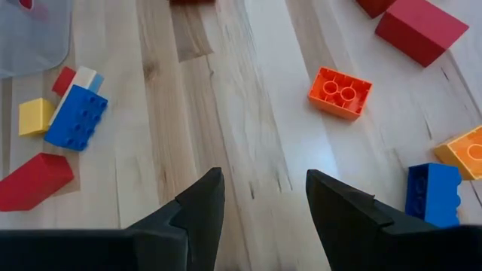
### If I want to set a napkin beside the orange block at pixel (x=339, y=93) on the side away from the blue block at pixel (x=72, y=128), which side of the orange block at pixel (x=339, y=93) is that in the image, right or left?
right

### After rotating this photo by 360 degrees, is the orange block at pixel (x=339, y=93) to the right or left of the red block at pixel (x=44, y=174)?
right

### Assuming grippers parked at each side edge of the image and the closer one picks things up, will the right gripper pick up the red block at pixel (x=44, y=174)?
no

